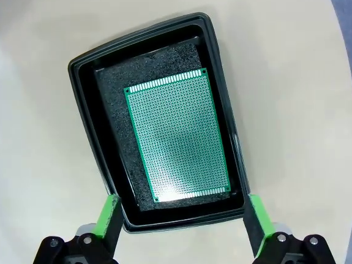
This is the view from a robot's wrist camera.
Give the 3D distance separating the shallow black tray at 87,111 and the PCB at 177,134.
8.9 centimeters
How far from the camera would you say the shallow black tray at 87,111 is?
19.8 centimeters
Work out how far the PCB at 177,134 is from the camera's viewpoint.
20.7 centimeters
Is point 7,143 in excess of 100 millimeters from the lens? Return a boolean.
True
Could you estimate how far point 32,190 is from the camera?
27.4 centimeters
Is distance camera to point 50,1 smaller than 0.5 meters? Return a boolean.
True
